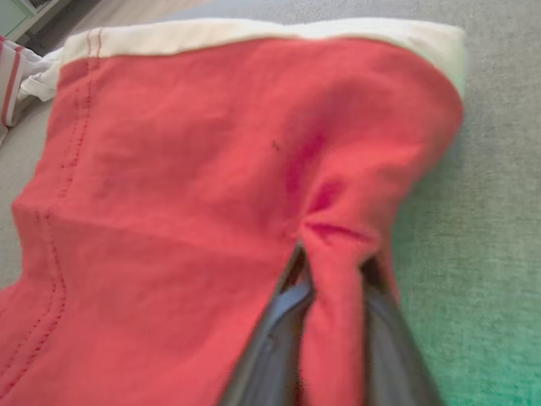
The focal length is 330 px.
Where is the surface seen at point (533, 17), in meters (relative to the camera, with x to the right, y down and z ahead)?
(0.113, -0.081, 0.123)

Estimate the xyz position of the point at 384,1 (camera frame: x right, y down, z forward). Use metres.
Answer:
(0.066, -0.119, 0.183)

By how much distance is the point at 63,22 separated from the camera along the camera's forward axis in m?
2.018

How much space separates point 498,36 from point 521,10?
0.72 inches

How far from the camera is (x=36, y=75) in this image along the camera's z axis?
310 millimetres

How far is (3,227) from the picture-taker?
215 mm

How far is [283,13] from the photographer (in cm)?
23.0

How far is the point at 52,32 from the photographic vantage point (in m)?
2.000

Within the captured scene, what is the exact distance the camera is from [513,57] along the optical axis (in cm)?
11.9

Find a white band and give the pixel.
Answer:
[257, 35]

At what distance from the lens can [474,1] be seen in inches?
5.73

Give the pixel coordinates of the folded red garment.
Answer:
[184, 168]

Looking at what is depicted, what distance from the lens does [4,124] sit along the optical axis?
31.3 cm
